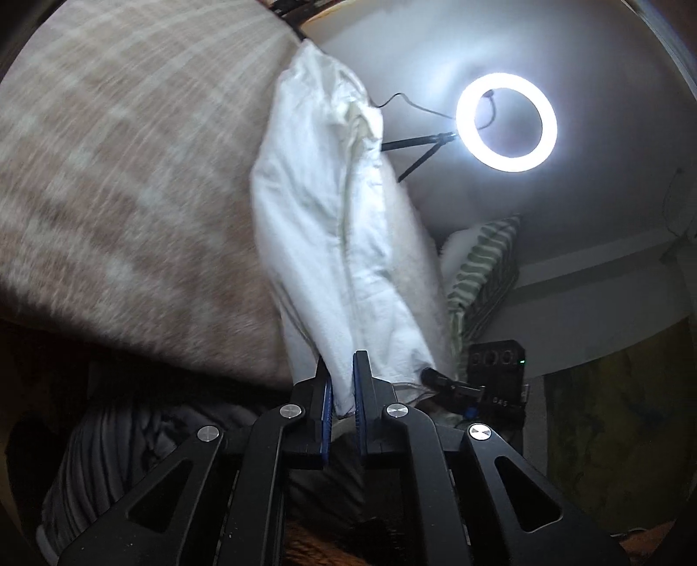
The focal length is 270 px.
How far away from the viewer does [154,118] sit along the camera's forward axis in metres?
0.11

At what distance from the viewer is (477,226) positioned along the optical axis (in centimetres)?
101.3

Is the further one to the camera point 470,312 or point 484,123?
point 470,312

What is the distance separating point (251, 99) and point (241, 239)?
16.0 cm

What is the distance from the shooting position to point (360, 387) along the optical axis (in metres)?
0.10

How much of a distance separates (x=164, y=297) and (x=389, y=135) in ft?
2.43

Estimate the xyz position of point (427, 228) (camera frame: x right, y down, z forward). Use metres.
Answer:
(0.342, -0.257, 1.051)

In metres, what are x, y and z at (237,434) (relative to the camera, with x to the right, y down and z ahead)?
(-0.034, 0.045, 0.071)

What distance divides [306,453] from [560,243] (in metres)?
1.63

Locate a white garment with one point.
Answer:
(322,218)

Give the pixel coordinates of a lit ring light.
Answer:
(506,81)

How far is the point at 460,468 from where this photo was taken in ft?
0.20

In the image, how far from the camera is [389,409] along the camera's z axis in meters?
0.08

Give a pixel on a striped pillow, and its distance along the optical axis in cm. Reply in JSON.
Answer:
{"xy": [483, 270], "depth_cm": 97.9}

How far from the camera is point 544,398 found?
1333 mm

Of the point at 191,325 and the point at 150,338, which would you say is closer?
the point at 150,338

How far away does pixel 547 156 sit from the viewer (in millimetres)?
497

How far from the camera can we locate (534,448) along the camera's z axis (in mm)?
1263

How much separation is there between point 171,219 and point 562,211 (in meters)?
1.39

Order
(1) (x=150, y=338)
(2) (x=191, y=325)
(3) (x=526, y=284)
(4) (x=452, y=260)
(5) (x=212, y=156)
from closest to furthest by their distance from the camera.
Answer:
(1) (x=150, y=338)
(2) (x=191, y=325)
(5) (x=212, y=156)
(4) (x=452, y=260)
(3) (x=526, y=284)
